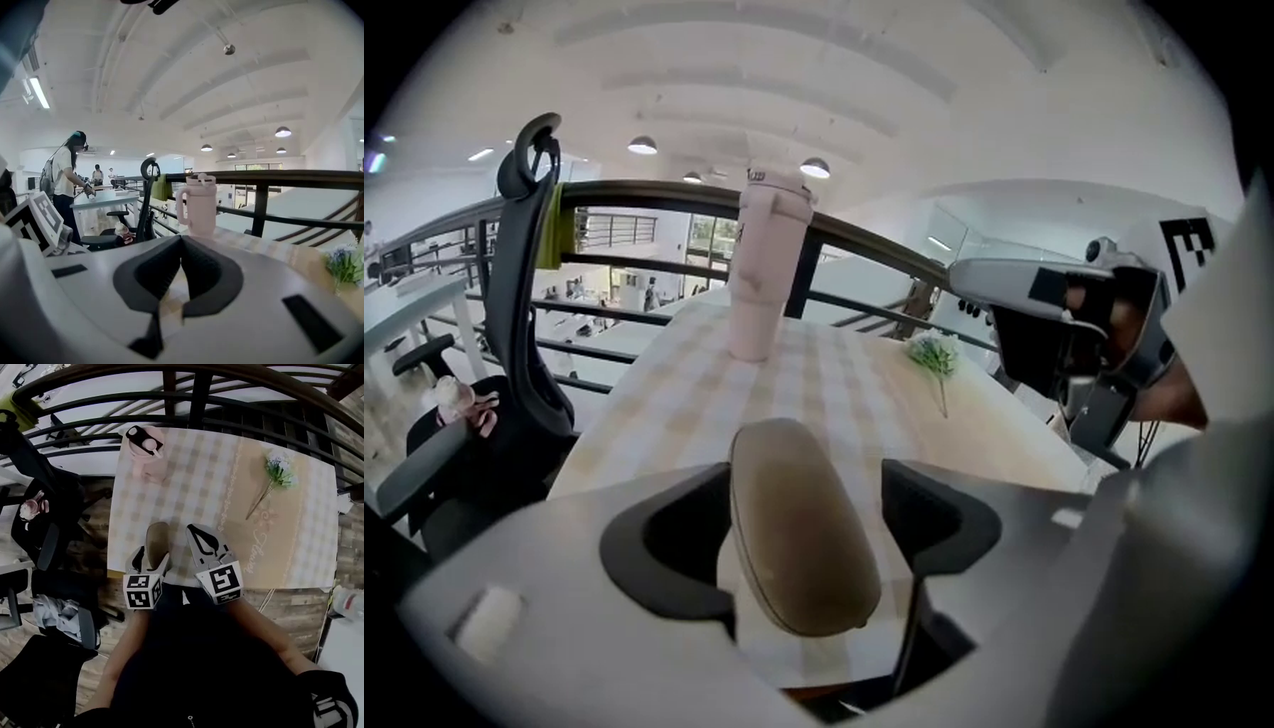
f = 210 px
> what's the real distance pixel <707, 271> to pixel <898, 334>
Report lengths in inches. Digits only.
96.1
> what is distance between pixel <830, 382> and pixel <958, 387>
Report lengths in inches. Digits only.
14.5
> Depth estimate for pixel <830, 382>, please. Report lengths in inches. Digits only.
13.5
